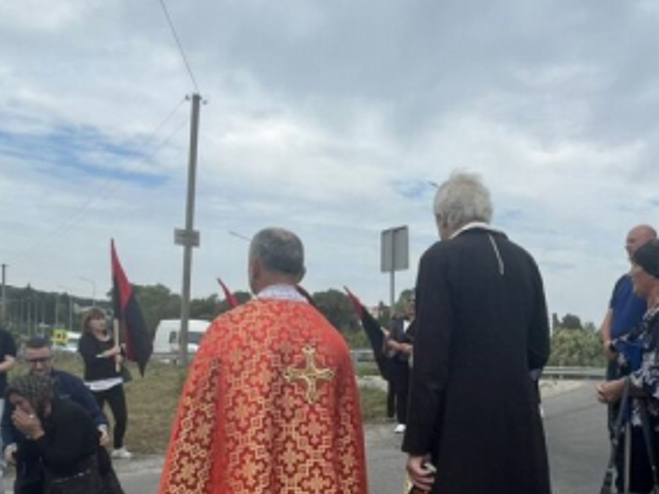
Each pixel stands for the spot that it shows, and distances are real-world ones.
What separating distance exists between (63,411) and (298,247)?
11.3 feet

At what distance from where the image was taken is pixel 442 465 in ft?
10.4

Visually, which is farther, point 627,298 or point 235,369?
point 627,298

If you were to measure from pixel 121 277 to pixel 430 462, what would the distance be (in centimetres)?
690

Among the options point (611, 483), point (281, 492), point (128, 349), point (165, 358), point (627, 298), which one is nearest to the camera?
point (281, 492)

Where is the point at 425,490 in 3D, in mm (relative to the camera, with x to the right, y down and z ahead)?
(356, 909, 3202)

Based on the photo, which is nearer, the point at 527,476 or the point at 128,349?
the point at 527,476

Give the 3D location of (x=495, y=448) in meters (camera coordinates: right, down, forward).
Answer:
(0.61, 0.75, 3.16)

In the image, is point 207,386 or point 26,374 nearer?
point 207,386

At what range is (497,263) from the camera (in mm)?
3288

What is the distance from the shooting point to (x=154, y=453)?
992 cm

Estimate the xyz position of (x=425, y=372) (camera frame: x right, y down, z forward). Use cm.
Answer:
(35, 46, 317)

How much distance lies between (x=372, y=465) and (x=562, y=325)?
19542 millimetres

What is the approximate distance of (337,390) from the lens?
121 inches

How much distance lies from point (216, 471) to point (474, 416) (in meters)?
0.94

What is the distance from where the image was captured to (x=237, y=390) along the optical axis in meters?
2.96

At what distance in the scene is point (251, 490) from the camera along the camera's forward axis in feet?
9.47

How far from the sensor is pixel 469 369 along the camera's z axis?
319cm

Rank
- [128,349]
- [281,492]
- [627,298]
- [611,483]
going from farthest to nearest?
[128,349] > [627,298] > [611,483] > [281,492]

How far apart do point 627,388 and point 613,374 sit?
246cm

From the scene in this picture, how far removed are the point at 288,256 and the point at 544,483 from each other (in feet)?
4.26

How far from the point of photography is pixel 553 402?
14813mm

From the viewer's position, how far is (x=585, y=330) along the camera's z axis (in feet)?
85.2
